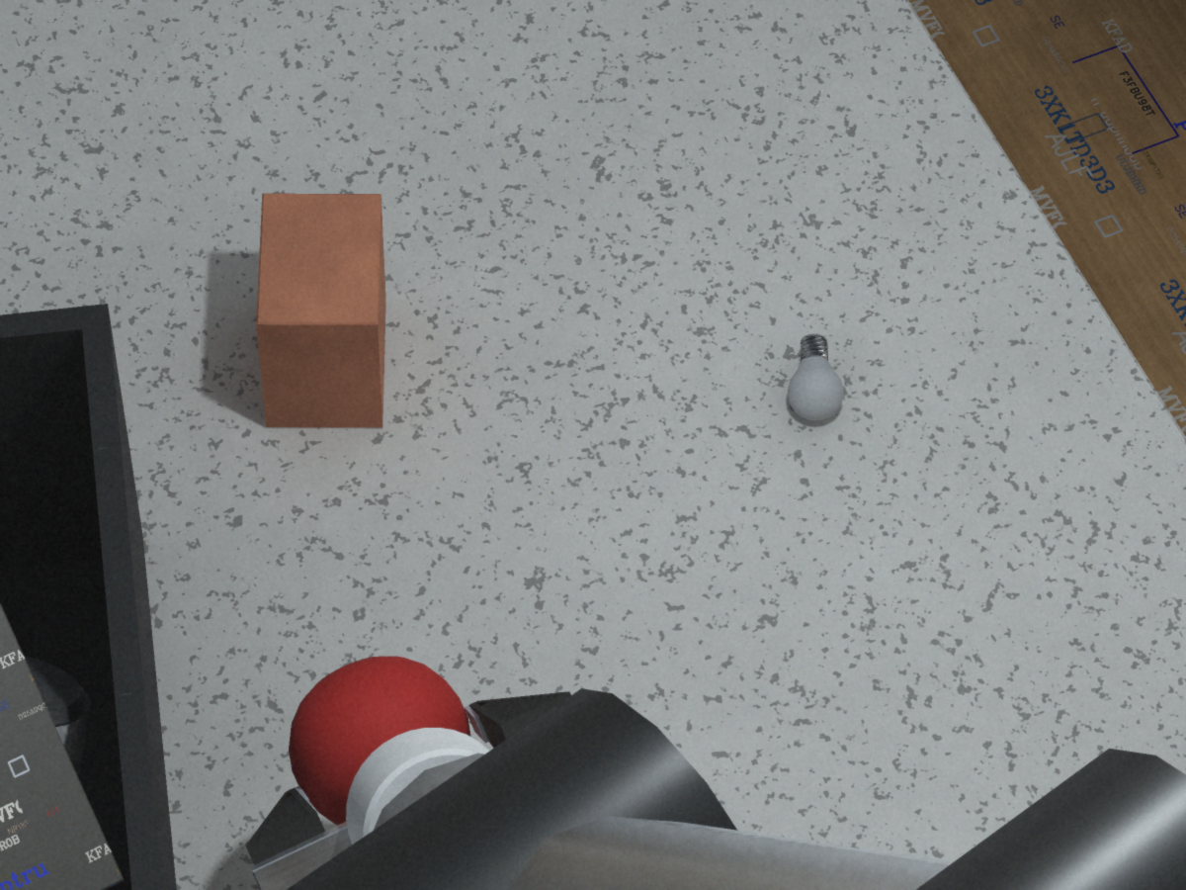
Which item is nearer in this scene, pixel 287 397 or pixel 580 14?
pixel 287 397

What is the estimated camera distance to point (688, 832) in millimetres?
1160

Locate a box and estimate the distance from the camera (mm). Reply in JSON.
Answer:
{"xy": [321, 310], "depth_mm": 1603}

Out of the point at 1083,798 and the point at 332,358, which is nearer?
the point at 1083,798

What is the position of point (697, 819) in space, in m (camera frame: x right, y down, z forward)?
(0.032, 0.113, 1.194)

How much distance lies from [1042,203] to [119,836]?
1.19 metres

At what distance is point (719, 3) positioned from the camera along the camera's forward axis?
1792 mm

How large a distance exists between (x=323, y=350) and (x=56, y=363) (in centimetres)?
14.7

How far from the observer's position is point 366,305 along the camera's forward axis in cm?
160.5

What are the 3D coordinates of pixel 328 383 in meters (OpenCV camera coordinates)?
(-0.110, -0.026, 1.637)

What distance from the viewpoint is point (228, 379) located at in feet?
5.51

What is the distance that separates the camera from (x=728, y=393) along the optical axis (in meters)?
1.68

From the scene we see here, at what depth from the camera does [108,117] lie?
1752mm

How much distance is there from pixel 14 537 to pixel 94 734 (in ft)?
0.29

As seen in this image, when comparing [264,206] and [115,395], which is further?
[264,206]

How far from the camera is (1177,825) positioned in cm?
103.5

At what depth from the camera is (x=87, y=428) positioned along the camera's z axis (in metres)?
1.54

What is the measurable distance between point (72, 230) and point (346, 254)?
6.36 inches
